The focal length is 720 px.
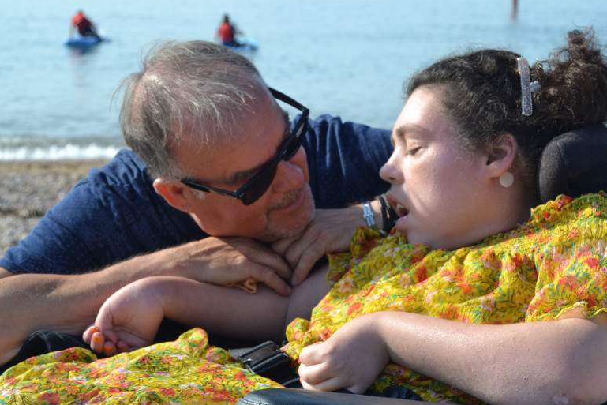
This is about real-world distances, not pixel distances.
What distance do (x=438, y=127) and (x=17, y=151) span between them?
10.9 m

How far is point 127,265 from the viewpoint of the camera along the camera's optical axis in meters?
2.73

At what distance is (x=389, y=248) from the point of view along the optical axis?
7.53 feet

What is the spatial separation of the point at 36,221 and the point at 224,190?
4.48m

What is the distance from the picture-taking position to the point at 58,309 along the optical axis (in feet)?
8.65

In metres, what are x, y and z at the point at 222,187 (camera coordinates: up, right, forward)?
(0.05, -0.29, 2.61)

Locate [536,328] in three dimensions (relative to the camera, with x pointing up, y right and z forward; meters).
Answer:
(-0.28, 0.52, 1.58)

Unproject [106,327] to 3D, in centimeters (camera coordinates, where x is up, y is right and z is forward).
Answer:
(-43, -67, 248)

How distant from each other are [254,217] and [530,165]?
1094mm

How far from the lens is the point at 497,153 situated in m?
2.05

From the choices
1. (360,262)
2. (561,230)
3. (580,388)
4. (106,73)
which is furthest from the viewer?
(106,73)

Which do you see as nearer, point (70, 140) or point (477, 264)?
point (477, 264)

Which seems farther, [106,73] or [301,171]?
[106,73]

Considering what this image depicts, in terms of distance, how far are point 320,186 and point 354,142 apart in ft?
0.86

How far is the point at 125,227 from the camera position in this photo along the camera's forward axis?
2923mm

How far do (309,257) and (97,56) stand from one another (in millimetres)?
21317

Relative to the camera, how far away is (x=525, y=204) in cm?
210

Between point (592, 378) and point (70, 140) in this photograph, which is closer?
point (592, 378)

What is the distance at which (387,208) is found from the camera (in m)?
2.69

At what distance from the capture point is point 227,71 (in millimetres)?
2626

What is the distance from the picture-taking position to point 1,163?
1036cm

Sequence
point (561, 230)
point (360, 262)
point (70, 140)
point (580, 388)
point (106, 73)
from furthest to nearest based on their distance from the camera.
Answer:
1. point (106, 73)
2. point (70, 140)
3. point (360, 262)
4. point (561, 230)
5. point (580, 388)

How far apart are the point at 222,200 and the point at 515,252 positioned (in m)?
1.18
